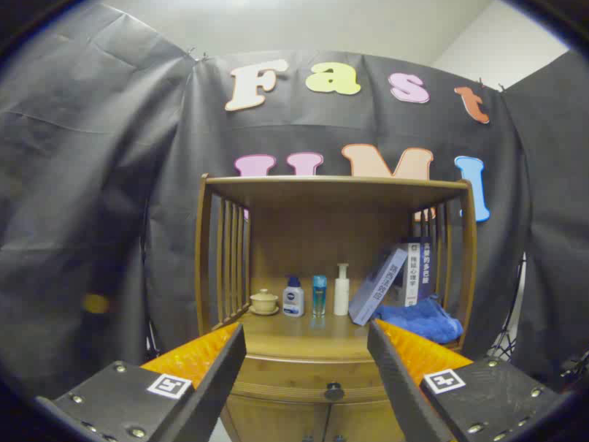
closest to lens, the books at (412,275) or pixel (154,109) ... The books at (412,275)
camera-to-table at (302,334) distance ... 50.3 cm
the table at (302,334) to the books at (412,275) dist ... 32.7 cm
